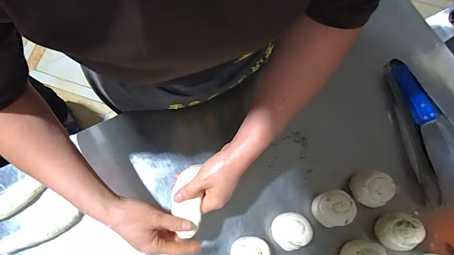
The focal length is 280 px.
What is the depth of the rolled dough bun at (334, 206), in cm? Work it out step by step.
Edge pixels: (311, 208), (357, 208)
Physical size ≈ 7.9 cm
Size in the image = 357 - 311 = 46 px
Distance from the camera = focal length × physical size / size in the image = 280 × 7.9 / 46 = 48.1 cm
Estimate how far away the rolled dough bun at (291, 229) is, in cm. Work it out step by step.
Edge pixels: (270, 231), (313, 231)
Physical size ≈ 7.2 cm
Size in the image = 313 - 270 = 43 px
Distance from the camera = focal length × physical size / size in the image = 280 × 7.2 / 43 = 46.9 cm
